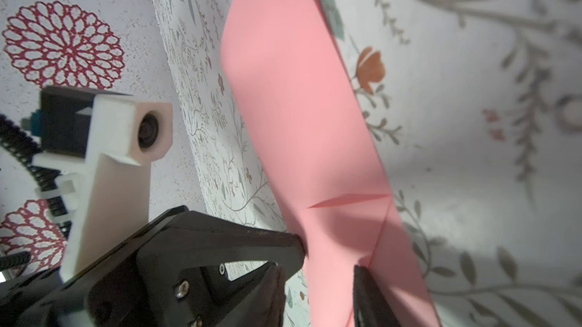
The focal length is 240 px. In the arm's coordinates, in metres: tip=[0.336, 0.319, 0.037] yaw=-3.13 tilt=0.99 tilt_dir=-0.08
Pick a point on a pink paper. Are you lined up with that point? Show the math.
Pink paper: pixel (284, 68)
Spot straight below the gripper: (348, 260)
Gap right in the image ≈ -0.043 m
Gap up in the image ≈ 0.072 m
Image right, in the arm's axes = (cos(yaw), sin(yaw)) = (cos(-3.13), sin(-3.13)) = (-1.000, -0.012)
Image up, in the arm's axes = (-sin(yaw), cos(yaw)) = (0.012, -1.000)
Move = gap right * image right + gap up * image up = -0.043 * (-1.000, -0.012) + 0.072 * (0.012, -1.000) = (0.044, -0.071) m
Goal = tip + move = (0.336, 0.319) + (0.044, -0.071) = (0.380, 0.248) m
Length of the move = sqrt(0.044^2 + (-0.071)^2) = 0.084 m
Lined up (within 0.02 m)? 0.084 >= 0.02, so no
